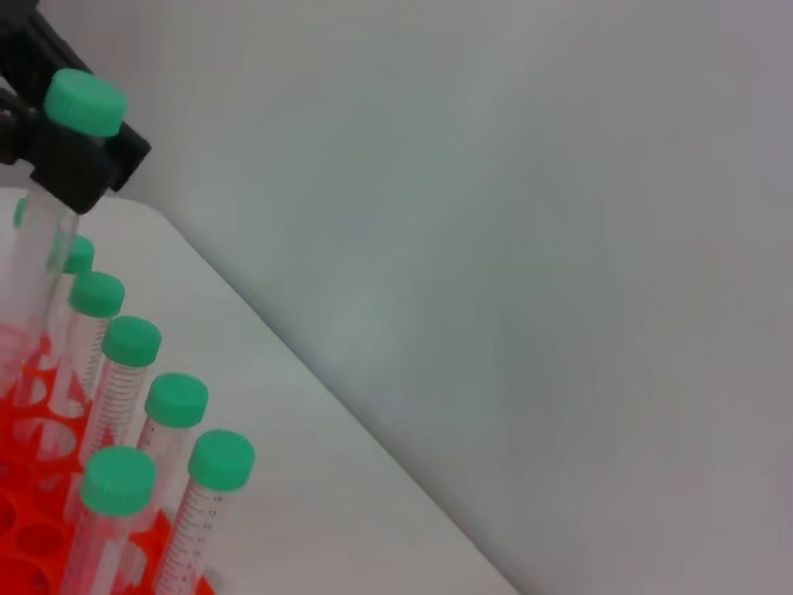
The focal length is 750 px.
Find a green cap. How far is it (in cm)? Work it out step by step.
Pixel: (224, 455)
Edge pixels: (194, 451), (250, 470)
Size in pixels = √((250 − 194)² + (470 − 451)²) = 59 px
Real size ≈ 2.1 cm
Distance = focal length × real size ÷ size in pixels = 750 × 2.1 ÷ 59 = 26.7 cm
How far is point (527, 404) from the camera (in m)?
0.47
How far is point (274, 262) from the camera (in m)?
0.62
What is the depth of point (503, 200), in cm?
46.5
